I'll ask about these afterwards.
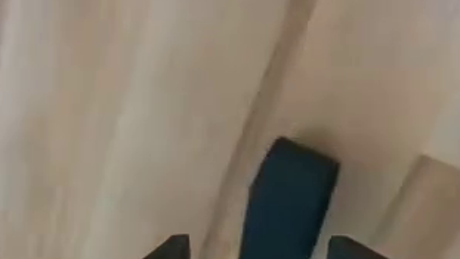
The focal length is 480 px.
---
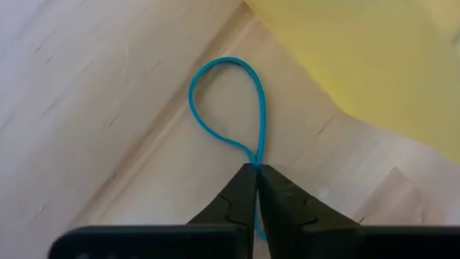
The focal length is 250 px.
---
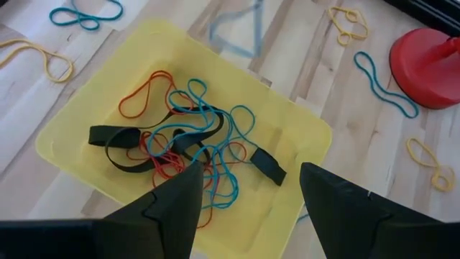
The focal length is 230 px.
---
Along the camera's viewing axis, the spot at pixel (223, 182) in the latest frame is twelve inches out.
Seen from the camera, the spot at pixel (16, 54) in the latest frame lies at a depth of eleven inches.
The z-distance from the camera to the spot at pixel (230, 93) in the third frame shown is thirteen inches.
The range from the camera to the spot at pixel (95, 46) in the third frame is twelve inches.
